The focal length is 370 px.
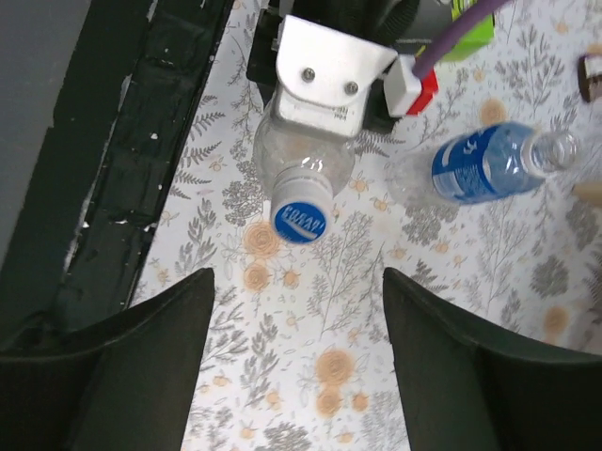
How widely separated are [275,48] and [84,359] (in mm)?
191

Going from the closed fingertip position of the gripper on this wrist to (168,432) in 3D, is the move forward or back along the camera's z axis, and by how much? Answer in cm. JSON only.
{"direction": "back", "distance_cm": 4.9}

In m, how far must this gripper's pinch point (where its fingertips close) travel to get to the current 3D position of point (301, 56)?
0.093

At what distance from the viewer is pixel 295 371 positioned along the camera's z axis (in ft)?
1.377

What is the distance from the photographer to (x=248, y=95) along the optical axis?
39.6 cm

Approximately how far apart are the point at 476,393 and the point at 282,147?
150 mm

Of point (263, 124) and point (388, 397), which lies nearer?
point (263, 124)

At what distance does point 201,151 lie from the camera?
388mm

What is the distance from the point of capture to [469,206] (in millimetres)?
459

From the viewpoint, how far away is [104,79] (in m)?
0.365

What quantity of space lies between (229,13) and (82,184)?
0.235 metres

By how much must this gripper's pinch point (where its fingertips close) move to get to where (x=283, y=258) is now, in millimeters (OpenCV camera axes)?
(-18, 13, 262)

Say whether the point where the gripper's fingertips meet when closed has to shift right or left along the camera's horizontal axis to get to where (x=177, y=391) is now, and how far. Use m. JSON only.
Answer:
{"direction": "left", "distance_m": 0.035}

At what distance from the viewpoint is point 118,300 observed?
37.8 cm

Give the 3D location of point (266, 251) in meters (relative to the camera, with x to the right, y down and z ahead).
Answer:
(-0.038, 0.024, 0.407)

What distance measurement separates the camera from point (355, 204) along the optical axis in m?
0.427

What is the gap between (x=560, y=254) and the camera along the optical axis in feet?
1.615

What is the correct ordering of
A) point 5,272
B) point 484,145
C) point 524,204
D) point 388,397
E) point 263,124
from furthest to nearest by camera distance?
point 524,204 > point 388,397 > point 5,272 > point 484,145 > point 263,124

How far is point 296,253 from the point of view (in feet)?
1.359

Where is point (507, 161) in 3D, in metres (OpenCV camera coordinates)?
(0.149, -0.050, 0.265)

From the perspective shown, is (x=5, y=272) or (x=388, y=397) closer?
(x=5, y=272)

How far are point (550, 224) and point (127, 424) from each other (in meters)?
0.553

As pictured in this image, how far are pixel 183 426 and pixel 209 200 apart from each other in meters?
0.298

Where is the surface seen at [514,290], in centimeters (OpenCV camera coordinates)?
(27.9, 8.0, 47.9)

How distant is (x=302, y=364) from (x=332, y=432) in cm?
9.4

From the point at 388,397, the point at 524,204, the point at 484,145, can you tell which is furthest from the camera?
the point at 524,204

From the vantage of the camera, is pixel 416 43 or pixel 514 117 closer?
pixel 416 43
